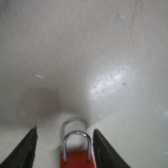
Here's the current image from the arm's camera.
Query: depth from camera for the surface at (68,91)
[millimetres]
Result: Close to 89 mm.
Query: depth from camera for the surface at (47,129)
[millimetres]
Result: Close to 99 mm.
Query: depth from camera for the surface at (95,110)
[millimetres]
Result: Close to 103 mm.
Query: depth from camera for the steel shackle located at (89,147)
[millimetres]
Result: Close to 109 mm.
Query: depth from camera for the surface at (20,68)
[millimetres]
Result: Close to 71 mm.
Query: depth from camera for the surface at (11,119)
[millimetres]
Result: Close to 86 mm.
